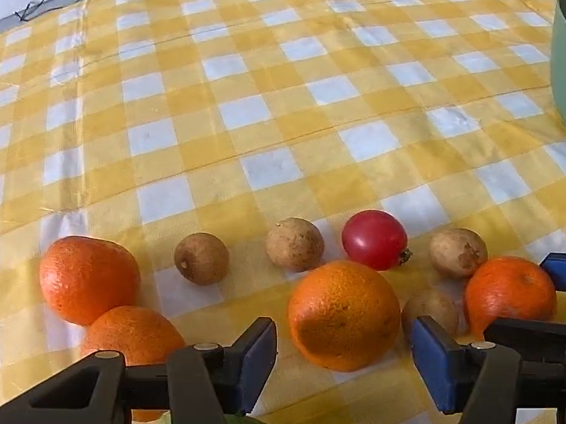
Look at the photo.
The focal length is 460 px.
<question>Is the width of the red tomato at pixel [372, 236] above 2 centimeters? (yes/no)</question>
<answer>Yes</answer>
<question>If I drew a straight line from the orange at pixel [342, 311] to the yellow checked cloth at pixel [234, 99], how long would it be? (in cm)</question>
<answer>18.3 centimeters</answer>
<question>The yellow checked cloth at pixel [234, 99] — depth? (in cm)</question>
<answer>29.5 centimeters</answer>
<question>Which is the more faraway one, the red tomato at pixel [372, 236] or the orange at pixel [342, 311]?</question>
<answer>The red tomato</answer>
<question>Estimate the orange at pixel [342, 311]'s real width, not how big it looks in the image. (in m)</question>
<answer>0.045 meters</answer>
